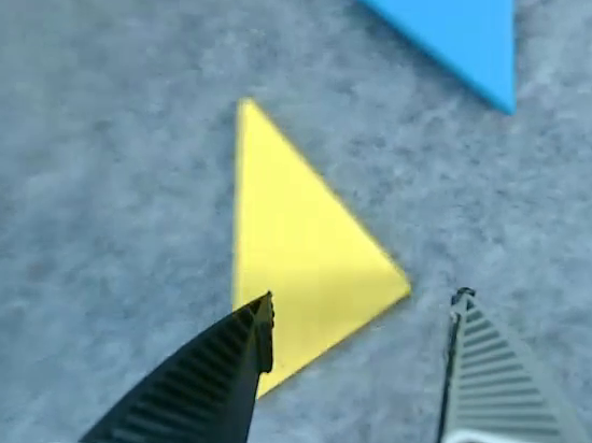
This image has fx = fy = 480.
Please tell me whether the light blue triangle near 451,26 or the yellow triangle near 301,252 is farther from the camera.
the yellow triangle
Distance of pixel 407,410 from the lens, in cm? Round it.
15 centimeters
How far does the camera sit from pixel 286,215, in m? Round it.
0.13 meters
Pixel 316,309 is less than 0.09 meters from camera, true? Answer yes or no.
no
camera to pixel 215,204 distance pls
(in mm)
136 millimeters
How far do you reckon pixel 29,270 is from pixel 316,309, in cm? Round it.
9 centimeters
